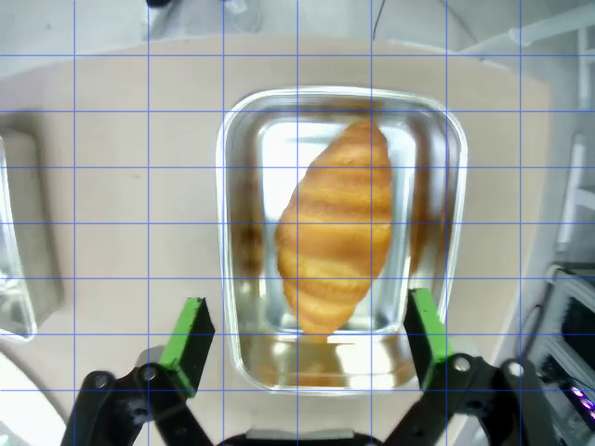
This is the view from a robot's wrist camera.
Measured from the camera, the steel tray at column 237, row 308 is 19.4 centimeters away.
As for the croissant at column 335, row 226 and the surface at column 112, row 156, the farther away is the surface at column 112, row 156.
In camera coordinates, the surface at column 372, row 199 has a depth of 17.7 centimeters.
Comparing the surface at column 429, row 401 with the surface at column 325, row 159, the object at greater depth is the surface at column 325, row 159.
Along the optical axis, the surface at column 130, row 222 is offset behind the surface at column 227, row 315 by 4.0 centimeters.
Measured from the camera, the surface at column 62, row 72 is 19.4 centimeters away.
